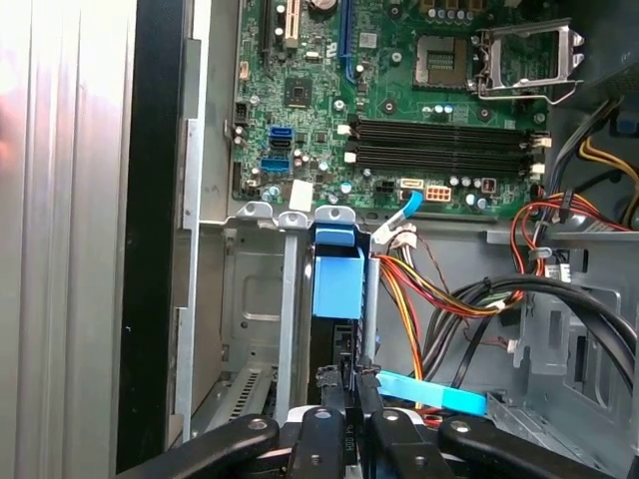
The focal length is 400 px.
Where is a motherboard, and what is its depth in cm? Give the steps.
Pixel: (360, 105)
Edges: (237, 99), (547, 111)
Size in pixels = sqrt((547 - 237)^2 + (111 - 99)^2) = 310 px
True size: about 24.5 cm
Depth = focal length * true size / size in pixels = 400 * 24.5 / 310 = 31.6 cm
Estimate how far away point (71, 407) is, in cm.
33.1
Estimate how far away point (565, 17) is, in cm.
30.2
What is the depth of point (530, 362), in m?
0.28
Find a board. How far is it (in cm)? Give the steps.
Pixel: (324, 99)
Edges: (238, 95), (545, 113)
Size in pixels = sqrt((545 - 238)^2 + (113 - 95)^2) = 308 px
True size: about 24.3 cm
Depth = focal length * true size / size in pixels = 400 * 24.3 / 308 = 31.6 cm
